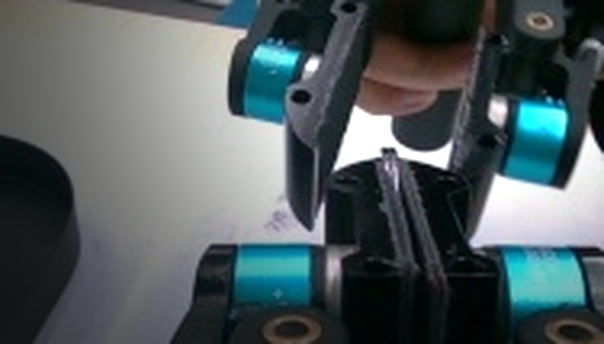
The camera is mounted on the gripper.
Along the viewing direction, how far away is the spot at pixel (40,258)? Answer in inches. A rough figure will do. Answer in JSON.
{"result_in": 15}
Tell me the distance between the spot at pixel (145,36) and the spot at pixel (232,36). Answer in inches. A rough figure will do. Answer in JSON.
{"result_in": 3}
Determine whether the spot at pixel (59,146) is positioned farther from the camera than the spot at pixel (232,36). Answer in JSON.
{"result": false}
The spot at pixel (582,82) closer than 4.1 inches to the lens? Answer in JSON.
{"result": false}
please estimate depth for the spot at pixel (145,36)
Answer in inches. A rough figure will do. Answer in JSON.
{"result_in": 24}
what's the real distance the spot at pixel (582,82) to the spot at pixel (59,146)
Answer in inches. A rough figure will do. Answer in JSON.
{"result_in": 15}
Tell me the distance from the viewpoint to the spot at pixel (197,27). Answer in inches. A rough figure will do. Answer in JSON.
{"result_in": 25}
